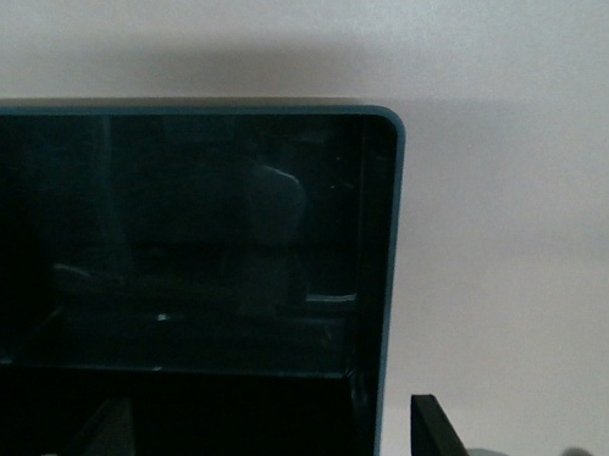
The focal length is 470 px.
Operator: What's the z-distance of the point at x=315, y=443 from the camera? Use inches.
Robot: 13 in
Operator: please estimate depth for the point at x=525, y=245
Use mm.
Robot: 339 mm
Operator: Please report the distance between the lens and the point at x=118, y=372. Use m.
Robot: 0.40 m
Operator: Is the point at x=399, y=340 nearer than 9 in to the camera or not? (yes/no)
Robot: No
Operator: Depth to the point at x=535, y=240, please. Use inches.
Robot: 13 in
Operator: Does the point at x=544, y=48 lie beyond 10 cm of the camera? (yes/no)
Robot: Yes
